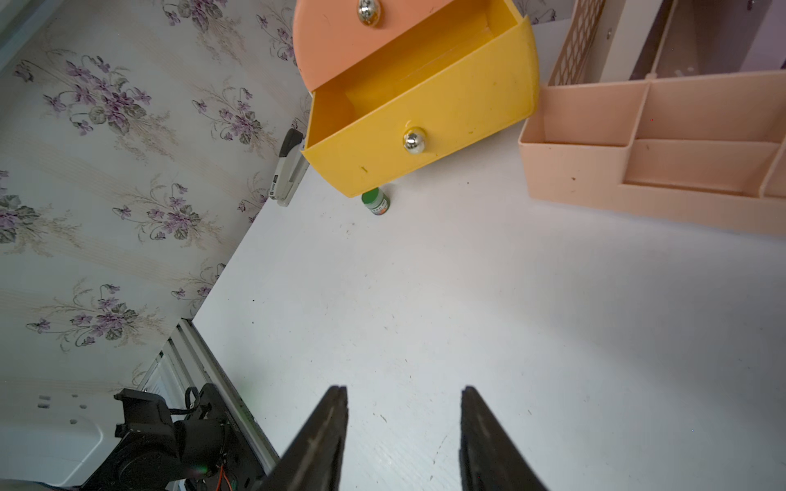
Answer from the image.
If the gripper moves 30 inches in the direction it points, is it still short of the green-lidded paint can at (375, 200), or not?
No.
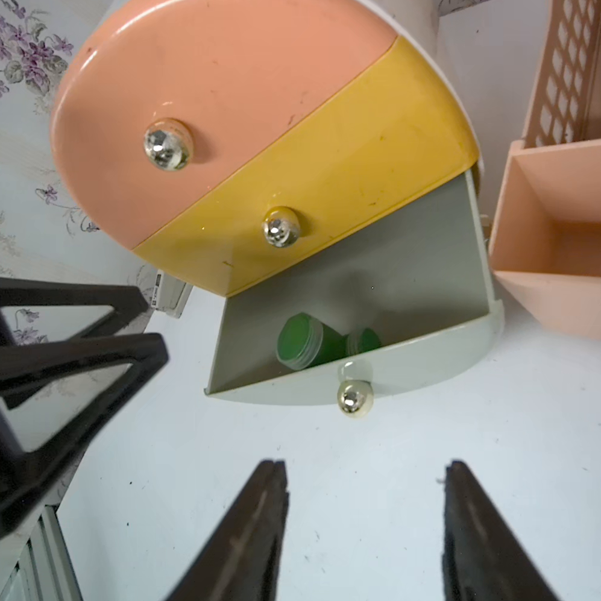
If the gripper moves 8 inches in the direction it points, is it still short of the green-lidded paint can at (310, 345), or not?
No.
